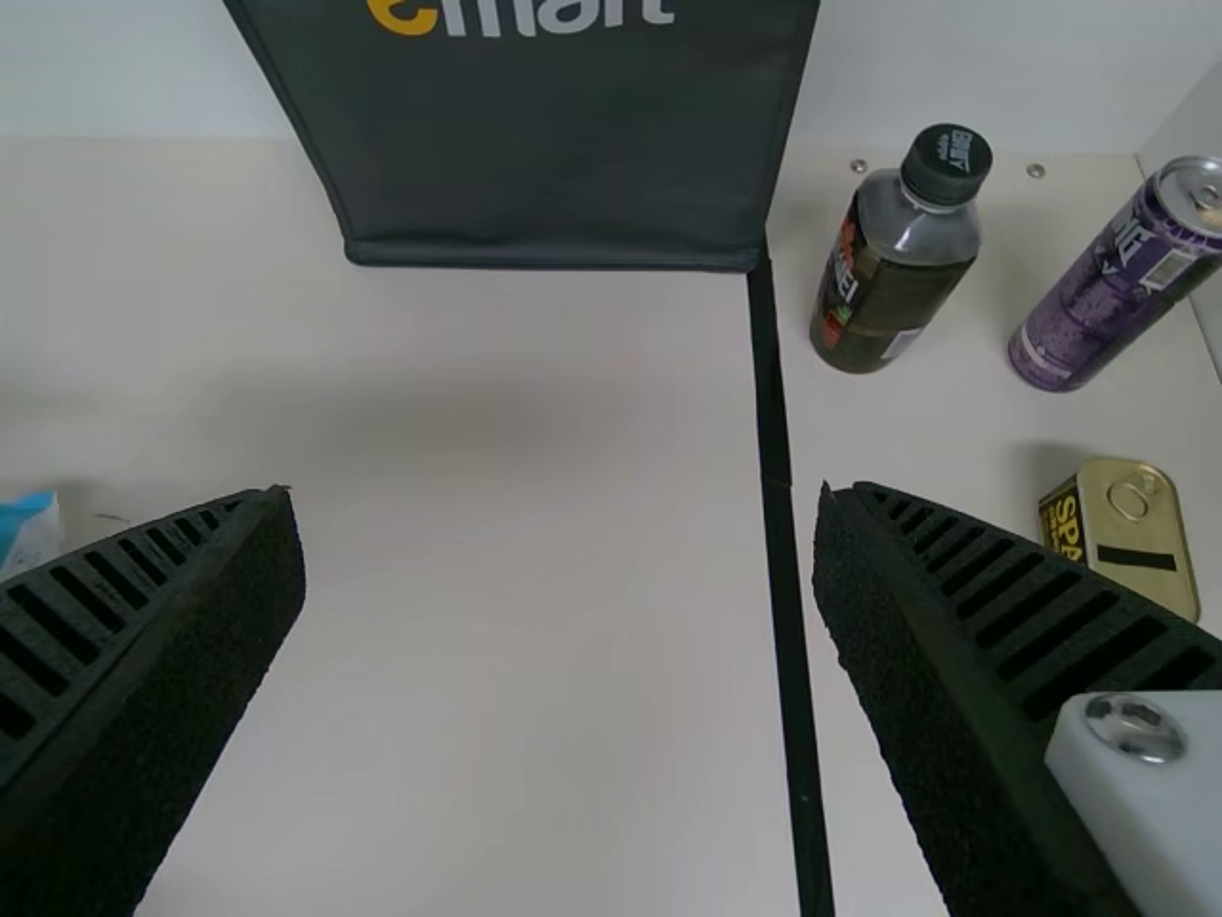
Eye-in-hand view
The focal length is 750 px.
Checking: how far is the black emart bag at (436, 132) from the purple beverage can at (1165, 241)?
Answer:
I get 40.0 cm.
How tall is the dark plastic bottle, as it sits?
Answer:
Its top is 17.0 cm up.
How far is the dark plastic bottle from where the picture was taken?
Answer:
Close to 39.5 cm.
